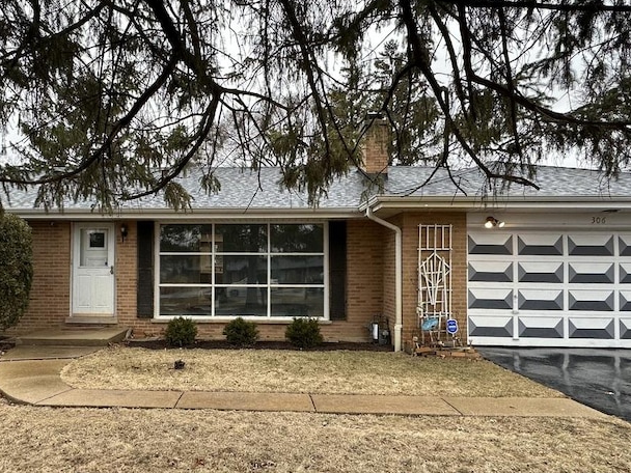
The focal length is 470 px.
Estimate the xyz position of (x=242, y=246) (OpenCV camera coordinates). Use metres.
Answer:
(-1.45, 0.20, 8.77)

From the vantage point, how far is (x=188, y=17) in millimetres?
2692

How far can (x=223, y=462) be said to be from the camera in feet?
10.8

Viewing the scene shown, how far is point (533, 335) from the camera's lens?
8.39 m

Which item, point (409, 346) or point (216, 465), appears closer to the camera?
point (216, 465)

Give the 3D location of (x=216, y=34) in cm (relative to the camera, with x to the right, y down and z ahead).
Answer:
(-64, -125, 290)

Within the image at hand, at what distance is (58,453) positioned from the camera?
3231 mm

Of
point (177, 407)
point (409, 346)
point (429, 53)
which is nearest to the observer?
point (429, 53)

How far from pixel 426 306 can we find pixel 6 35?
6.78 meters

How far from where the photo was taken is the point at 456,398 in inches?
209

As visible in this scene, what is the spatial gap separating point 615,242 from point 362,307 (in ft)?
13.8

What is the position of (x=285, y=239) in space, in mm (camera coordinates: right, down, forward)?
(-620, 66, 8856)

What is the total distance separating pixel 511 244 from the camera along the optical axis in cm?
837

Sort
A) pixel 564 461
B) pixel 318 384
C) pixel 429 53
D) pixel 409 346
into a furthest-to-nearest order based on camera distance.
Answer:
pixel 409 346, pixel 318 384, pixel 564 461, pixel 429 53

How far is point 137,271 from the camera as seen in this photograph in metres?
8.39

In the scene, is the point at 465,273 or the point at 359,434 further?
the point at 465,273

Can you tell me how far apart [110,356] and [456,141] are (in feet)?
18.7

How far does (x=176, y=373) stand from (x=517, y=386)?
417 centimetres

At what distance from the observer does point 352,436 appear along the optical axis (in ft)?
13.2

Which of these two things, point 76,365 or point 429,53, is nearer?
point 429,53

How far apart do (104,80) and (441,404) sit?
4439 millimetres

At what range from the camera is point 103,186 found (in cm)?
326

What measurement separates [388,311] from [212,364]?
11.2ft
